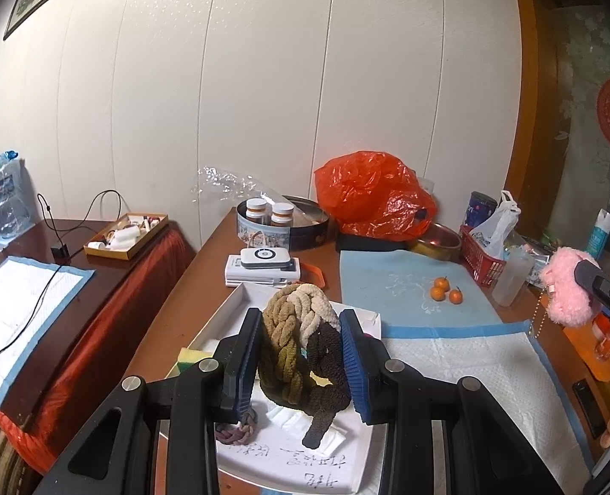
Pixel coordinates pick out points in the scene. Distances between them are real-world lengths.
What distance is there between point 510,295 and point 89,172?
1.534 metres

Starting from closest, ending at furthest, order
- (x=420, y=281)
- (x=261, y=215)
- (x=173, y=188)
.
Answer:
1. (x=420, y=281)
2. (x=261, y=215)
3. (x=173, y=188)

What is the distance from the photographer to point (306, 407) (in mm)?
102

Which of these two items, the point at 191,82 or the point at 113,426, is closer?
the point at 113,426

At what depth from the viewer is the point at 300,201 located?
33.10 inches

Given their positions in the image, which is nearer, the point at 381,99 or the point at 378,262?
the point at 378,262

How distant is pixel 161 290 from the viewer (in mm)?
739

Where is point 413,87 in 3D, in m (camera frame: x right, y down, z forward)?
(0.356, -0.525, 0.692)

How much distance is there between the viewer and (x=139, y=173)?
828 mm

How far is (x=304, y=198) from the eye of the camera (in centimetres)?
85.2

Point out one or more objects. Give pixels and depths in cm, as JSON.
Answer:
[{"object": "tray", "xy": [234, 312], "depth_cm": 44.0}, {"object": "cloth", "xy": [404, 286], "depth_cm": 57.5}]

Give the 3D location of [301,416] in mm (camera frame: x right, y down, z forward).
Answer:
(-3, 186, 246)

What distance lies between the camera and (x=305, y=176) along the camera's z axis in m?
0.848

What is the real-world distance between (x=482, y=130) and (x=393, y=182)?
1.718 ft

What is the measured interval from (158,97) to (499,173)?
1.299 m

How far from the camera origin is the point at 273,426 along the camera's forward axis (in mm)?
266

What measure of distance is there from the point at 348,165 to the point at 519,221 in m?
0.739

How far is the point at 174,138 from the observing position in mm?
775
